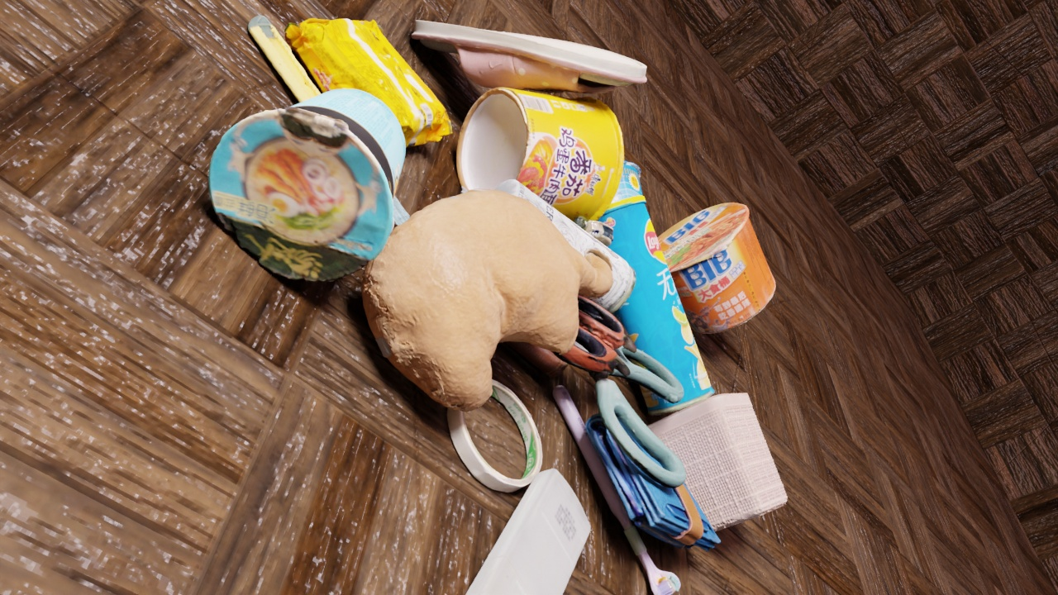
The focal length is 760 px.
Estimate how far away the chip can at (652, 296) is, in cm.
76.2
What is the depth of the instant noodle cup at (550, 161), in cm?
72.4
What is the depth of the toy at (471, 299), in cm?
55.3
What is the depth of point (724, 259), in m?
0.90
